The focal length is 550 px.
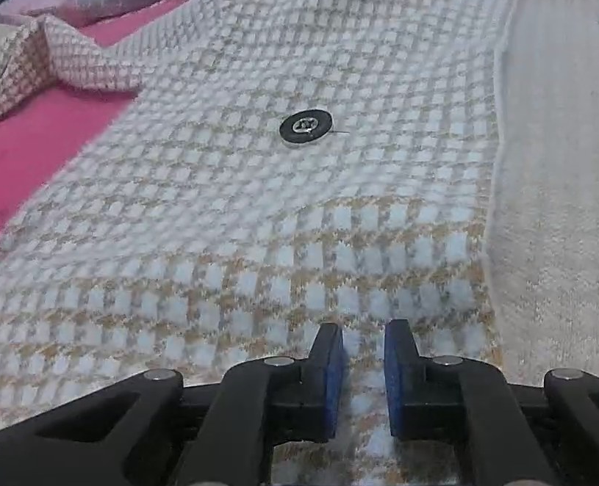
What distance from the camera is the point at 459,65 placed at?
0.274 m

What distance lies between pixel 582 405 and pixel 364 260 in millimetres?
108

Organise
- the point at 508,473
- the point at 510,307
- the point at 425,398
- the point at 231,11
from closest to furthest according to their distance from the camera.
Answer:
1. the point at 508,473
2. the point at 425,398
3. the point at 510,307
4. the point at 231,11

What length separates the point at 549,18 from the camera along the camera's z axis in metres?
0.318

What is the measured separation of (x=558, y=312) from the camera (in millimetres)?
143

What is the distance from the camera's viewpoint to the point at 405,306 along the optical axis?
157 mm

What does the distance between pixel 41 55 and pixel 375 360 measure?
51.8 centimetres

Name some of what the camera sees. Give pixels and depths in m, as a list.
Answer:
- dark round button (306, 128): 0.272 m
- cream knitted cardigan (300, 233): 0.195 m

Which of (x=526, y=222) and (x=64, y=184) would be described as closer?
(x=526, y=222)

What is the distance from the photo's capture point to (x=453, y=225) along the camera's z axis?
0.172 metres

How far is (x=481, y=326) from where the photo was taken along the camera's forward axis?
0.478ft

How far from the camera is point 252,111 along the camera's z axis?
0.306 metres

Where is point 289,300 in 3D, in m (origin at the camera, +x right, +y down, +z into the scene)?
(-0.003, 0.019, 0.176)

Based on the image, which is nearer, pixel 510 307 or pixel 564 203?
pixel 510 307

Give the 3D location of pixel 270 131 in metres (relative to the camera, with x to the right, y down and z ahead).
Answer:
(-0.016, -0.058, 0.284)

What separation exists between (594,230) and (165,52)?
0.382 meters

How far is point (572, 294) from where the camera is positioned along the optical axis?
0.479ft

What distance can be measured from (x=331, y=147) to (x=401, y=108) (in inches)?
1.72
